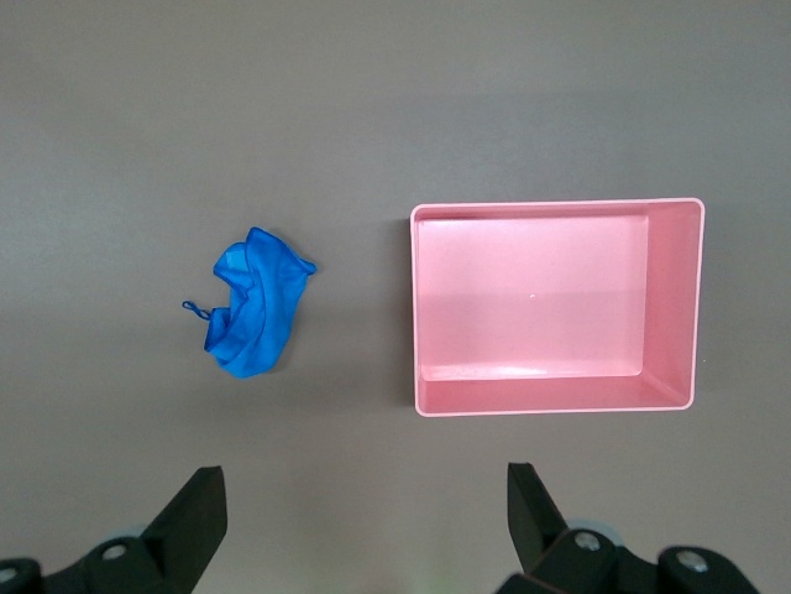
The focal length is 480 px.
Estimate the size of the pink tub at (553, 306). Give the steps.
True size ≈ 33.3 cm
Opposite edges: (414, 310), (697, 303)
Size in pixels = √((697 − 414)² + (310 − 303)²) = 283 px
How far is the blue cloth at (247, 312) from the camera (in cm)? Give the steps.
True size ≈ 18.0 cm
Opposite edges: (225, 368), (277, 238)
Size in pixels = √((277 − 225)² + (368 − 238)²) = 140 px
Depth = focal length × true size / size in pixels = 480 × 18.0 / 140 = 61.7 cm
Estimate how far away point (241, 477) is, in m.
0.68
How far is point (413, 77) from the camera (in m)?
0.59
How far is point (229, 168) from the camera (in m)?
0.61
